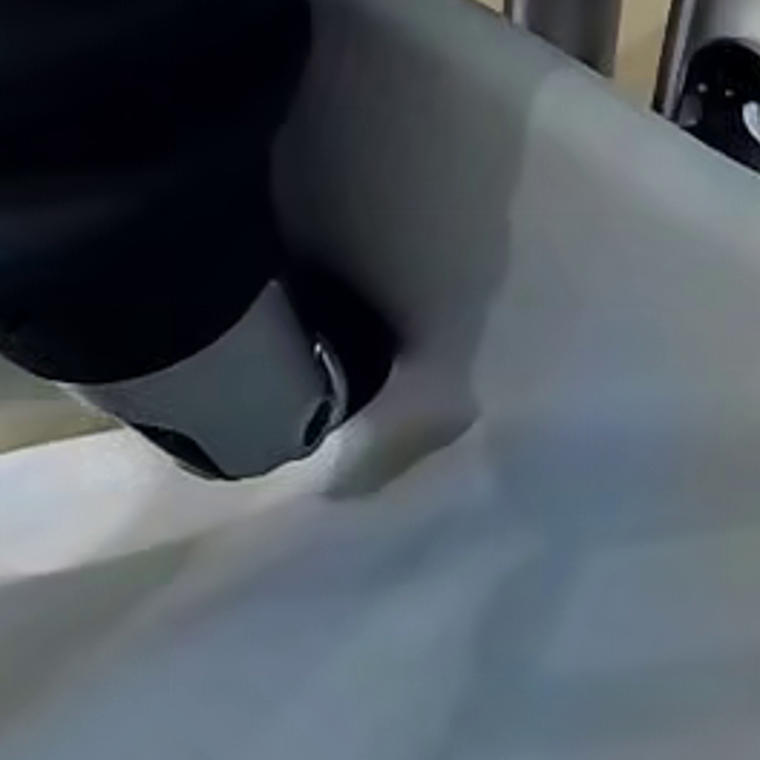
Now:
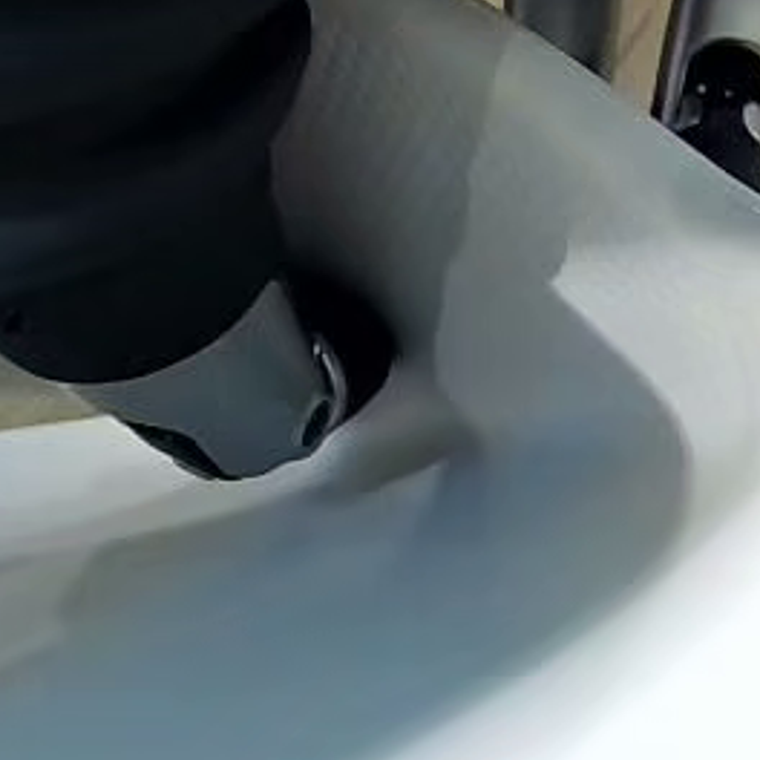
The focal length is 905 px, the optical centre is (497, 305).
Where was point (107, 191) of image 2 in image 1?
on the gripper
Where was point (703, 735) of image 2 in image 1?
out of view
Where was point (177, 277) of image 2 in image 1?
on the gripper
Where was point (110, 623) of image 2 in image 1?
out of view
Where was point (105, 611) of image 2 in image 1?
out of view
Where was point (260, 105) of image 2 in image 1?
on the gripper
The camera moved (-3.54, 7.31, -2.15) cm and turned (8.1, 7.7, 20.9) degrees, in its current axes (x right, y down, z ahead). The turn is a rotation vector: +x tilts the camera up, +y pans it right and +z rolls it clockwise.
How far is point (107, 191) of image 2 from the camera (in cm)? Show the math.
Same point in image 1: it moves with the camera, so can't triangulate
Estimated depth: about 6.3 cm
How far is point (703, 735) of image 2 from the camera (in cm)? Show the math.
Same point in image 1: out of view, so can't triangulate
Estimated depth: about 8.6 cm
